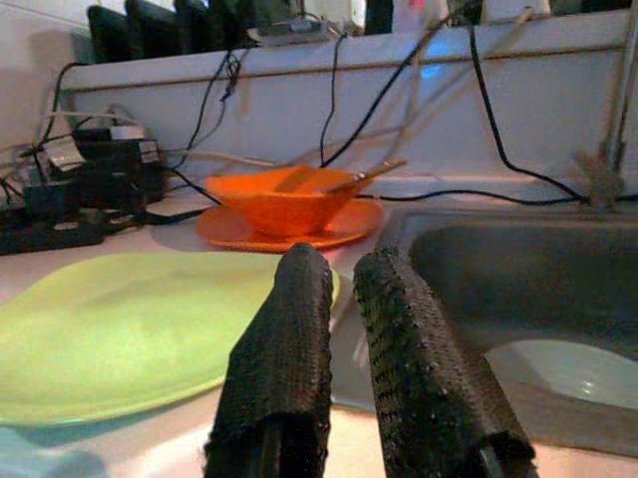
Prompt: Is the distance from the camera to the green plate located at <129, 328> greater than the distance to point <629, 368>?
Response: Nope.

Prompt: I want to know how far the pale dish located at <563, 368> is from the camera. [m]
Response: Approx. 0.404 m.

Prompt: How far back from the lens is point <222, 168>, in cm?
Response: Approx. 67.0 cm.

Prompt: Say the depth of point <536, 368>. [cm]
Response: Approx. 41.0 cm.

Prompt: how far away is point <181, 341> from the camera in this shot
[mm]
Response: Approx. 257 mm.

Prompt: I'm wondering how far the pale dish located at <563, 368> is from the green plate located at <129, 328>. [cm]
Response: Approx. 41.0 cm.

